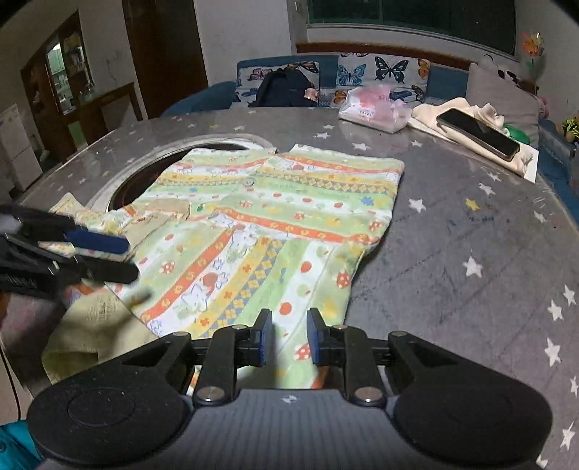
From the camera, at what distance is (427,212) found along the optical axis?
0.250m

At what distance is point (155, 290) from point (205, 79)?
2.449 metres

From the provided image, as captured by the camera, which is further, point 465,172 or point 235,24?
point 235,24

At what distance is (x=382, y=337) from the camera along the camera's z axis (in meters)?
0.164

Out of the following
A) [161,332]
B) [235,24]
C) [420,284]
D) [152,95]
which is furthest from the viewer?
[152,95]

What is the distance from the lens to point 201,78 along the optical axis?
197.0 centimetres

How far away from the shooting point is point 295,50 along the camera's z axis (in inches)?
66.48

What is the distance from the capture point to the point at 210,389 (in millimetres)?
57

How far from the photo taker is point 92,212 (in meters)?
0.307

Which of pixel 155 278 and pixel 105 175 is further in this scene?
pixel 105 175

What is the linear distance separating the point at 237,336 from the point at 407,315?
0.128 m

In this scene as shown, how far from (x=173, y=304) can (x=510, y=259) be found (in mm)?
301

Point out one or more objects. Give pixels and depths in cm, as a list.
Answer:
- pink packet (376, 108): 40.3 cm
- phone (477, 133): 35.7 cm
- round grey star-printed table (470, 224): 23.2 cm

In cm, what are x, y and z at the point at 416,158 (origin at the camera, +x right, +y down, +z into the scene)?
(18.2, -13.2, 33.8)

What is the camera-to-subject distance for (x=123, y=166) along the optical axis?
17.38 inches

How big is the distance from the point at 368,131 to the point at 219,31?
79.83 inches

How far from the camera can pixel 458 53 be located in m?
1.492

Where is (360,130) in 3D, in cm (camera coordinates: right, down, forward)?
(12.3, -20.8, 42.2)
